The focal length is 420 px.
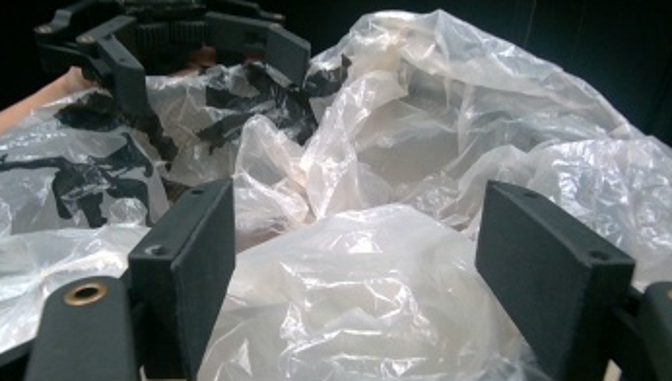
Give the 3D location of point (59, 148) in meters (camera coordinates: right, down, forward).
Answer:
(-0.126, -0.019, 0.184)

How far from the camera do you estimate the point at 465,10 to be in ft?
4.554

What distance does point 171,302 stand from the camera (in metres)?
0.068

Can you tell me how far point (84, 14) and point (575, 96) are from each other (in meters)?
0.244

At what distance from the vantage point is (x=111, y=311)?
0.199 ft

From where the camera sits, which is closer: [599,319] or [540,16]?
[599,319]

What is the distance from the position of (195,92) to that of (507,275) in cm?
18.8

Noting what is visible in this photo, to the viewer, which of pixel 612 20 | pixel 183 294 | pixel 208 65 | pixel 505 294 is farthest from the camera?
pixel 612 20

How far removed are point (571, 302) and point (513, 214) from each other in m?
0.023

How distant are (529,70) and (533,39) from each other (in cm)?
142.1

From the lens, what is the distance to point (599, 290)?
7.2 centimetres

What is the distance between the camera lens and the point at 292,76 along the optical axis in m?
0.247

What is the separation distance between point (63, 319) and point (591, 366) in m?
0.087

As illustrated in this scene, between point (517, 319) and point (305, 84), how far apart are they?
0.598 feet

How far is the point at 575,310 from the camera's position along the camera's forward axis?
7.4 centimetres

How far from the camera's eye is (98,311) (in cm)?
6.1

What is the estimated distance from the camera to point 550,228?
3.23 inches

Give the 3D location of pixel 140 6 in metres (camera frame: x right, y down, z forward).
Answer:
(-0.112, -0.105, 0.233)

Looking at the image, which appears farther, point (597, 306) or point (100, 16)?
point (100, 16)

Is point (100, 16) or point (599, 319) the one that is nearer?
point (599, 319)

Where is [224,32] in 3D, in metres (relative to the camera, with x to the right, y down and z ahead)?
(-0.068, -0.096, 0.249)

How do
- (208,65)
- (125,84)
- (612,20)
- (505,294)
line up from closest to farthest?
1. (505,294)
2. (125,84)
3. (208,65)
4. (612,20)

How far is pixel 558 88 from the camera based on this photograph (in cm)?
18.4
